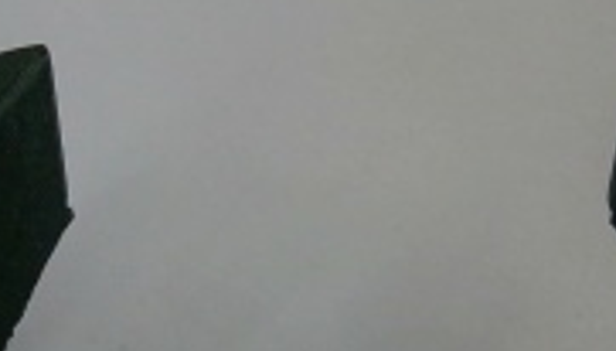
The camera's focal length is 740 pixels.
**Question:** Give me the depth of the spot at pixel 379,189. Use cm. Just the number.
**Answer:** 18.3

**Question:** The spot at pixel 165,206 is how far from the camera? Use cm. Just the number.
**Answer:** 17.0

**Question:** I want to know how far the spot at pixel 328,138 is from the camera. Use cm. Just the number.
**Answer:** 19.2

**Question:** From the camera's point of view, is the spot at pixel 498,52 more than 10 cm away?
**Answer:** yes

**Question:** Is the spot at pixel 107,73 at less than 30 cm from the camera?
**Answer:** yes

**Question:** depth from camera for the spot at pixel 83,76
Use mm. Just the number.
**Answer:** 195

